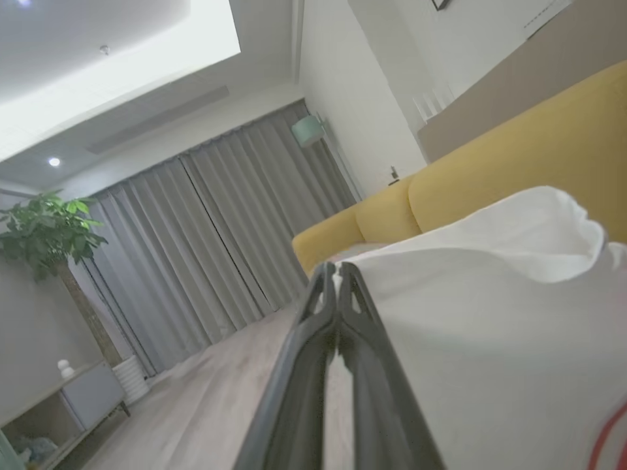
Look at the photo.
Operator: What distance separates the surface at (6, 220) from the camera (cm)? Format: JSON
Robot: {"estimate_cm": 268.2}
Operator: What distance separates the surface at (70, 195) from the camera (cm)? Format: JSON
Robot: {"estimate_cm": 351.6}
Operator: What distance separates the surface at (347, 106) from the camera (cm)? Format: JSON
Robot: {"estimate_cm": 268.8}
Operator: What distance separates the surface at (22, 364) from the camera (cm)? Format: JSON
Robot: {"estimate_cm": 225.3}
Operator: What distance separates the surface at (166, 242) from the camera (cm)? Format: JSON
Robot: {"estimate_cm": 365.2}
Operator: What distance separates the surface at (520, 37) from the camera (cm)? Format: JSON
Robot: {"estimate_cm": 128.0}
